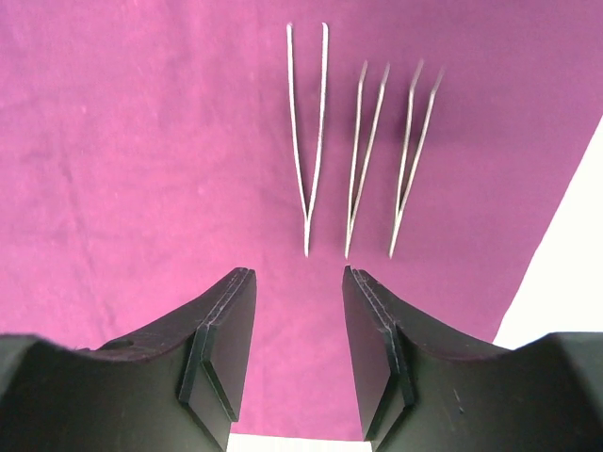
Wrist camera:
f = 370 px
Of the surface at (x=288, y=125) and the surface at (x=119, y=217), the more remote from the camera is the surface at (x=119, y=217).
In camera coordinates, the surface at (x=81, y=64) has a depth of 19 cm.
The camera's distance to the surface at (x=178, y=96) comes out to 20 cm.
